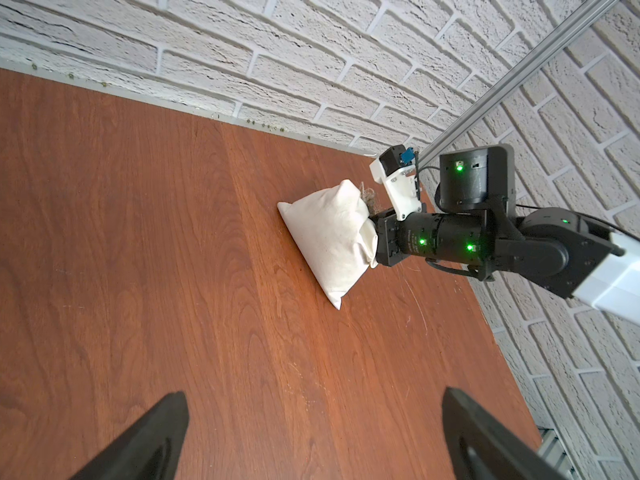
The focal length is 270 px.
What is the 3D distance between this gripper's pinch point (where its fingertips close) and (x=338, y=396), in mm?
321

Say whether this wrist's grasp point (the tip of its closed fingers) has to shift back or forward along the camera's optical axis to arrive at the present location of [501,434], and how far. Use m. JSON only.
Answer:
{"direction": "back", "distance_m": 0.023}

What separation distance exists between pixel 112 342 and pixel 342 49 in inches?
20.95

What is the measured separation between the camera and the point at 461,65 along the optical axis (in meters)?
0.60

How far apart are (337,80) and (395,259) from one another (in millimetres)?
366

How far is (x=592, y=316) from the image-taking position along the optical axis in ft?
1.83

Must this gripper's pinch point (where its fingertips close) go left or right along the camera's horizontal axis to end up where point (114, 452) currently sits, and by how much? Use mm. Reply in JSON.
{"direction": "left", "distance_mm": 49}

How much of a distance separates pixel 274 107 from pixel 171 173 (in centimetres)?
25.3

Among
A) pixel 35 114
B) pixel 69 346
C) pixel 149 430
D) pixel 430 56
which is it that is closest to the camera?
pixel 149 430

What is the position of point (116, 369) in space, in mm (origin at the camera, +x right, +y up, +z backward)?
(-203, -121, -262)

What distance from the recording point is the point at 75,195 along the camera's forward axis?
1.025 ft

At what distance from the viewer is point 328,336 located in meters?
0.41

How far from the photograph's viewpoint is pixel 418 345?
19.81 inches

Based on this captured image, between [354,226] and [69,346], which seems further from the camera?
[354,226]

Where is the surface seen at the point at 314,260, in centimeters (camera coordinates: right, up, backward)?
(-1.0, -3.1, -42.0)

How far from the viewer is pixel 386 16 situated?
1.527 ft

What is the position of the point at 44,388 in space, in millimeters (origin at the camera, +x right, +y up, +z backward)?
(-245, -123, -231)

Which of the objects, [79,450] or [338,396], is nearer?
[79,450]

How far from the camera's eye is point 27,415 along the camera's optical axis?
219 millimetres

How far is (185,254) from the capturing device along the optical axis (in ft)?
1.14

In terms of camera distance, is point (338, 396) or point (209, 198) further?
point (209, 198)

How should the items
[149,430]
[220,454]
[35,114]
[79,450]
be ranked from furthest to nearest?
[35,114]
[220,454]
[79,450]
[149,430]

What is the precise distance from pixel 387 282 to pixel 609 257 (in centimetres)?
33.0

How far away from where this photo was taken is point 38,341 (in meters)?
0.24

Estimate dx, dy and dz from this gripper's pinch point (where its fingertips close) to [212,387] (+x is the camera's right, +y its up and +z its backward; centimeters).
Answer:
(-12.1, -10.3, -20.5)

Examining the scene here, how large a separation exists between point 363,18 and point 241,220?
37.1 cm

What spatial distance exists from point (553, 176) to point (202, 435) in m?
0.79
